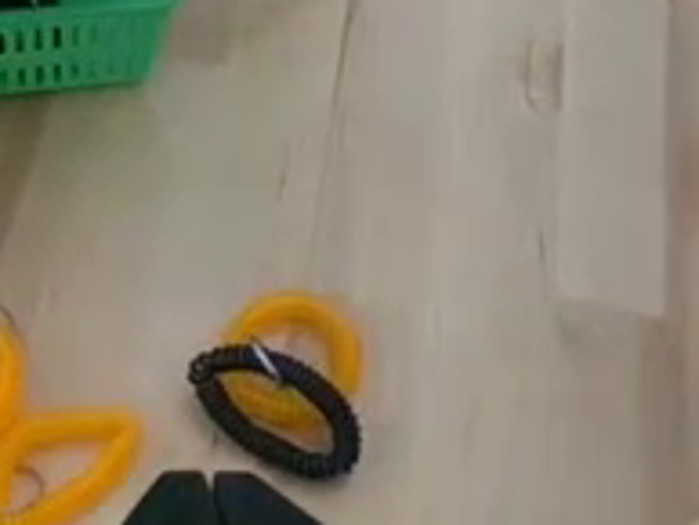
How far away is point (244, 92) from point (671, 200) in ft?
0.570

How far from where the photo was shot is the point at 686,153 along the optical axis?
51.2 centimetres

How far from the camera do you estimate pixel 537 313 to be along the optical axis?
453mm

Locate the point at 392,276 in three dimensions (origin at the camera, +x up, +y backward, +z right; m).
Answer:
(-0.006, -0.451, 0.014)

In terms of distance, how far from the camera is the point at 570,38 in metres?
0.540

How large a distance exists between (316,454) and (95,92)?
18.3 cm

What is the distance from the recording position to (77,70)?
46.0 centimetres

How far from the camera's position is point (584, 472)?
41.9cm

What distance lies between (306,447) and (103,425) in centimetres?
7.0

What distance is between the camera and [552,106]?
1.686 ft

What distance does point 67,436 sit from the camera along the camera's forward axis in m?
0.382

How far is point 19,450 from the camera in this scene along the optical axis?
37.5cm

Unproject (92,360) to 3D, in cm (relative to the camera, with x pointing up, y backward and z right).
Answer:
(-3.4, -40.6, -9.1)

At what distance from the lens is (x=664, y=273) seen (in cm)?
47.5

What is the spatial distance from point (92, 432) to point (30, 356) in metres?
0.040

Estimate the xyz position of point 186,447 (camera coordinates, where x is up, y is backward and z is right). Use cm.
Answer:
(-6.3, -39.5, -5.6)
